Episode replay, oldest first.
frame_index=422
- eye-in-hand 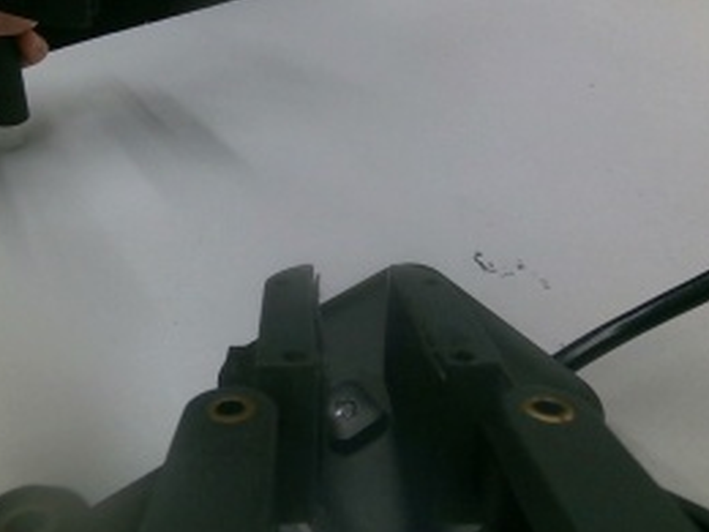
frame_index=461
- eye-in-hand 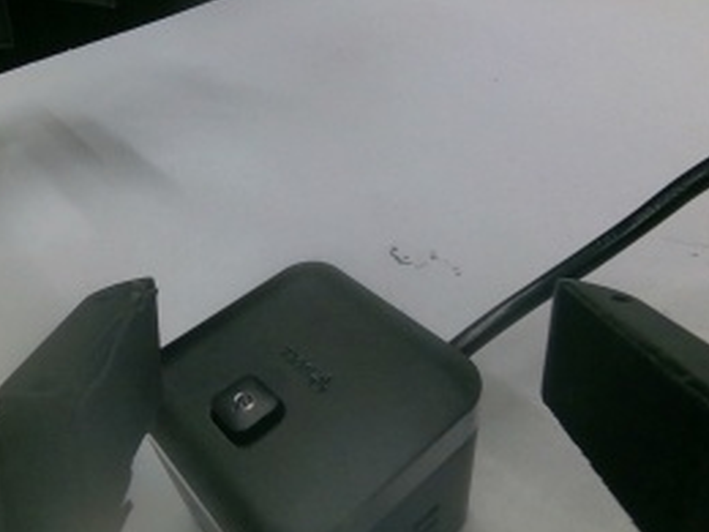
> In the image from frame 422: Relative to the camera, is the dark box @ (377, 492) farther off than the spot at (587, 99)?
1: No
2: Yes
1: No
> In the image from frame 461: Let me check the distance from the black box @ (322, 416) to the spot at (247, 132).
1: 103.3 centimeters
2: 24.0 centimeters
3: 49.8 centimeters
2: 24.0 centimeters
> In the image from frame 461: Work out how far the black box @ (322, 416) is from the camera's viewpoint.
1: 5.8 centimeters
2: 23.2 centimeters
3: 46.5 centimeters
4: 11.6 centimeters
4: 11.6 centimeters
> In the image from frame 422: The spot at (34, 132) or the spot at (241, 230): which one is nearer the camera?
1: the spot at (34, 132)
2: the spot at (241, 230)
2: the spot at (241, 230)
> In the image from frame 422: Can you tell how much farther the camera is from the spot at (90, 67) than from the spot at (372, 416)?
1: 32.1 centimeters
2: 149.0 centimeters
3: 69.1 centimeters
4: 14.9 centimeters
1: 32.1 centimeters
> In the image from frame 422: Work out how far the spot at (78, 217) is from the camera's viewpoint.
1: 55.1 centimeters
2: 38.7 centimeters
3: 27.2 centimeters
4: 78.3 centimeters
3: 27.2 centimeters
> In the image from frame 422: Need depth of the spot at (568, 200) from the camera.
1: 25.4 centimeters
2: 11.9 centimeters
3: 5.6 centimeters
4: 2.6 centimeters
1: 25.4 centimeters
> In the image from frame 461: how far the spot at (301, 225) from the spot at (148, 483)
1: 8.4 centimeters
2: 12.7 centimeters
2: 12.7 centimeters
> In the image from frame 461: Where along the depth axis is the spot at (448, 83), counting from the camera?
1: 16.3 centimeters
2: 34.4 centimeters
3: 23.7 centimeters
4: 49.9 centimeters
2: 34.4 centimeters
